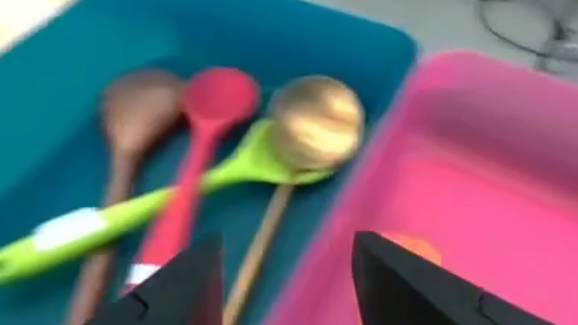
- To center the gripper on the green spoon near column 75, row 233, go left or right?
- left
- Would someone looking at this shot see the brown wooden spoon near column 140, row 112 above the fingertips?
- yes
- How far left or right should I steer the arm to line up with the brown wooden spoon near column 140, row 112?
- left 70 mm
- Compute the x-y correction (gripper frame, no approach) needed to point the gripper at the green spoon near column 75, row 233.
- left 89 mm, down 53 mm
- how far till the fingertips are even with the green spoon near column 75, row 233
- ~105 mm
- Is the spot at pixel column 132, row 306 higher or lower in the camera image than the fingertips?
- lower
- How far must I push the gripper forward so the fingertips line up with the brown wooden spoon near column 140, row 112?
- ~181 mm
